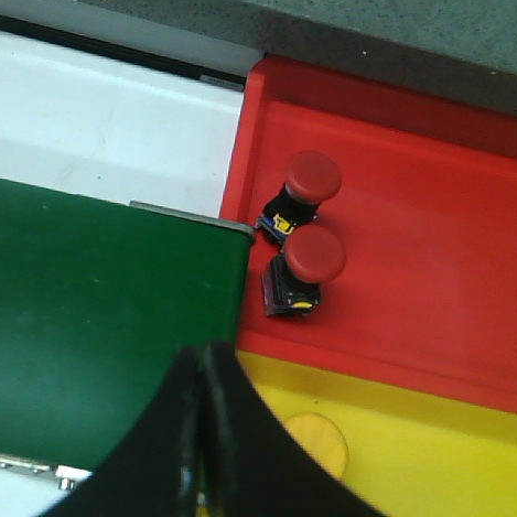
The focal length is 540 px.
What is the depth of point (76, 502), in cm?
6.4
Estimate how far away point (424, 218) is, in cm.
43.8
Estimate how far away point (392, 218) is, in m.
0.433
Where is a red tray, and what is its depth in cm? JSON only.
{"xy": [441, 307], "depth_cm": 40.3}
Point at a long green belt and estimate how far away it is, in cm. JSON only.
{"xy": [24, 313], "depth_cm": 28.9}
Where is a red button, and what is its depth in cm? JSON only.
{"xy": [313, 251], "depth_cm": 32.1}
